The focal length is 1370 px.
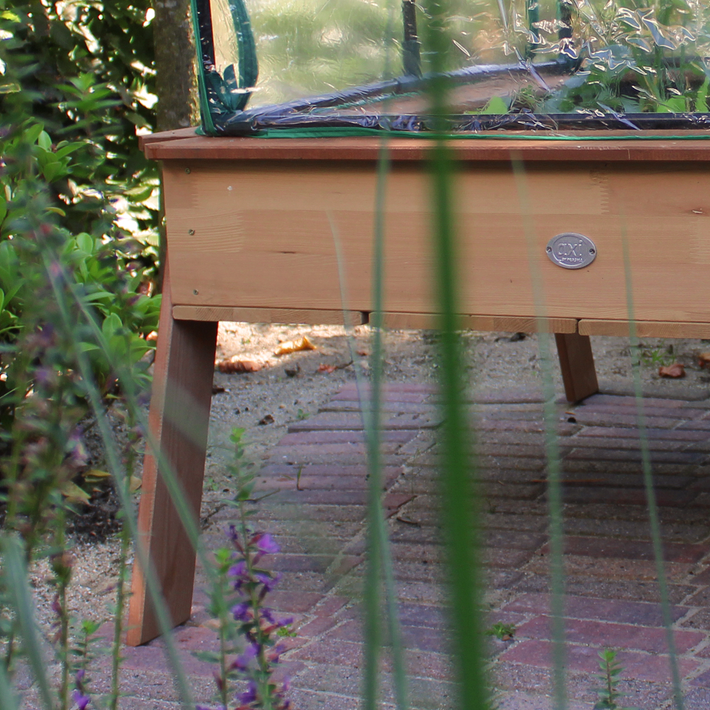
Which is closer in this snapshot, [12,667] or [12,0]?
[12,667]

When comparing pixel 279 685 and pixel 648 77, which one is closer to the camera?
pixel 279 685

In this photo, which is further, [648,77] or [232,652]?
[648,77]

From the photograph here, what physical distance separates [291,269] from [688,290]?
0.76 meters

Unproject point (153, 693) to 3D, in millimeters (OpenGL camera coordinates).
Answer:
(-357, -596, -2583)

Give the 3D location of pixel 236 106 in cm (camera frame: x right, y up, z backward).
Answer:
(-24, 51, -276)

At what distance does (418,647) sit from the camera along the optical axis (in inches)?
104

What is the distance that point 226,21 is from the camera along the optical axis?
2.76 meters

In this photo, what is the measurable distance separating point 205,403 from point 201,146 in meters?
0.57

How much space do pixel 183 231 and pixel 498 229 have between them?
2.12 ft

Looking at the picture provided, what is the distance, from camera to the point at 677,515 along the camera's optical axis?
3.31 metres

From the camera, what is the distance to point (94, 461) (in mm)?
3438

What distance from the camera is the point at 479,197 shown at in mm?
2466

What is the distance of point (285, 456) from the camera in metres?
3.97

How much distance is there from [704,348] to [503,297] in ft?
8.28

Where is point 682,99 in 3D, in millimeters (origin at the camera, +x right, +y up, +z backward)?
(601, 465, -2435)

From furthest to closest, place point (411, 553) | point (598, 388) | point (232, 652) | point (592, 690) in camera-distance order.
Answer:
point (598, 388) > point (411, 553) > point (592, 690) > point (232, 652)

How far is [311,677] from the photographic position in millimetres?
2594

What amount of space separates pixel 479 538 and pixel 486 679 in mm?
34

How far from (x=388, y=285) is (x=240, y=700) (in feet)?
5.45

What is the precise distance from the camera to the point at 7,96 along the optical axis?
4426 millimetres

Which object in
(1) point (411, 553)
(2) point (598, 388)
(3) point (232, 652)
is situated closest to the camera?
(3) point (232, 652)

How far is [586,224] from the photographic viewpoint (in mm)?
2388
